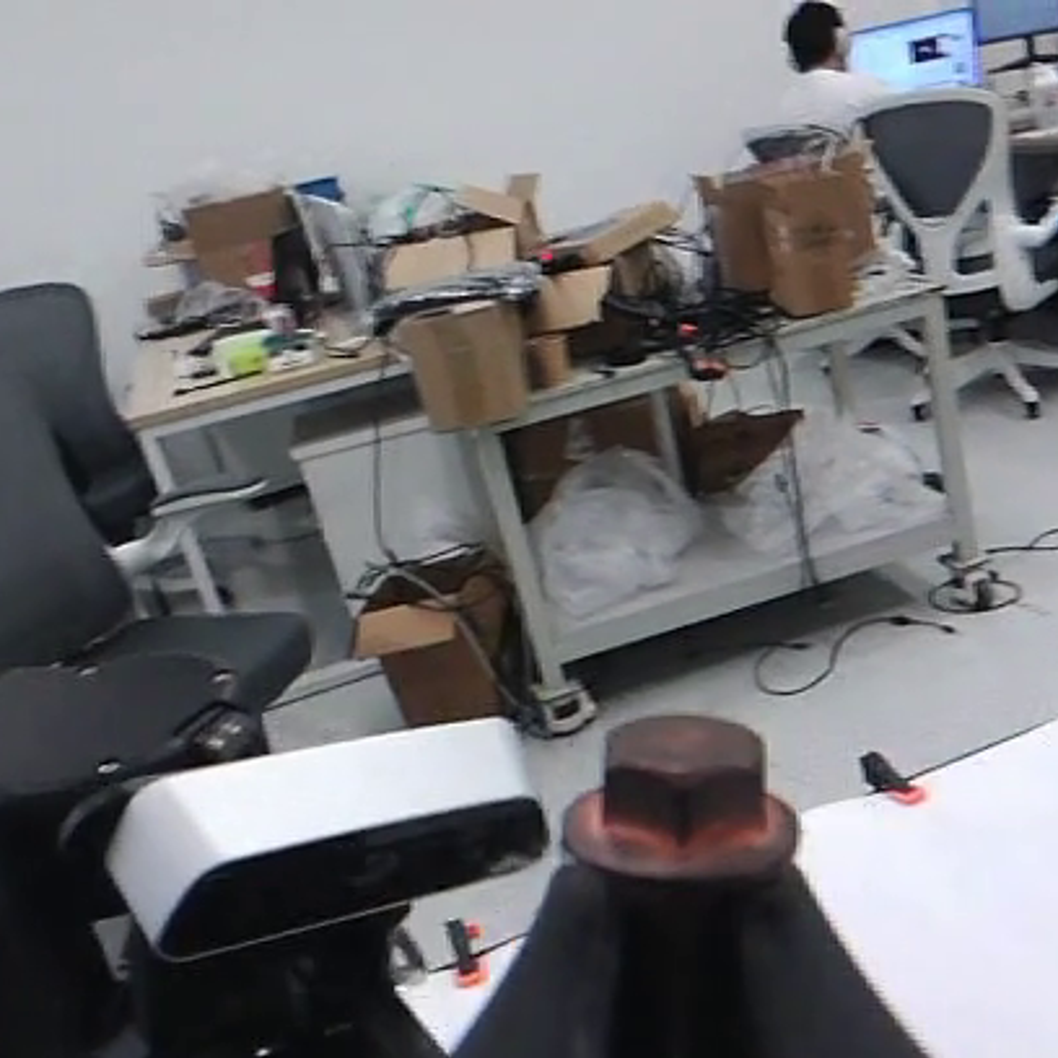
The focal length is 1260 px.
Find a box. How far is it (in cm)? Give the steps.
Pixel: (462, 348)
Edges: (454, 306), (483, 424)
Span in the image = √((483 − 454)² + (424 − 306)²) = 122 px
Real span ≈ 20.8 cm
Depth = focal length × real span / span in the image = 1260 × 20.8 / 122 = 214.8 cm
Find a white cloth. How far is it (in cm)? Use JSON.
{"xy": [825, 97], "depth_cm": 367.9}
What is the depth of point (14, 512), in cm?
218.3
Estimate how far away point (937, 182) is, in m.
3.401
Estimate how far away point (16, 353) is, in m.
3.313
